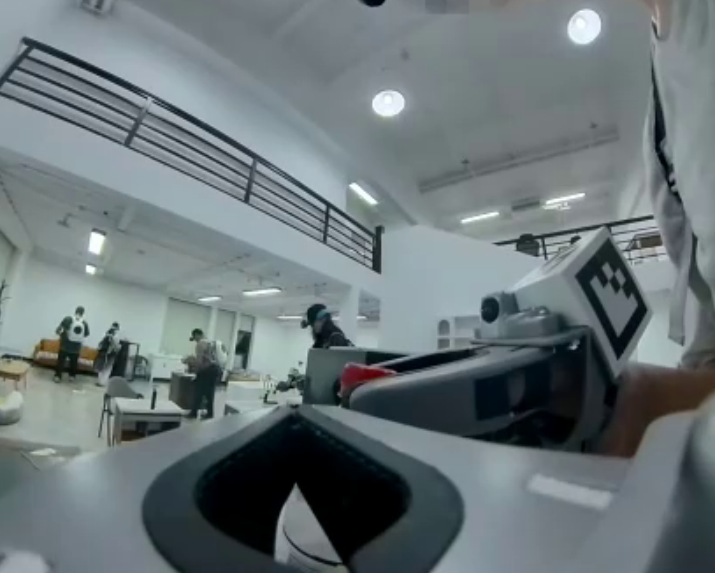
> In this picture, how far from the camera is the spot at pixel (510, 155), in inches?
226.2 inches.
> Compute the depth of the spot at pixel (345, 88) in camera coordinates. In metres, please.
4.329 metres.
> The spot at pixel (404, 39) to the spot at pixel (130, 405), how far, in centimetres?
622.2 centimetres.
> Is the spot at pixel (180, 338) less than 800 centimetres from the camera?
Yes.
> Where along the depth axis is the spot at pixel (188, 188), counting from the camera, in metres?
2.269 metres.
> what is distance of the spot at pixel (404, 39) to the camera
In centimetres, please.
343.1 centimetres.
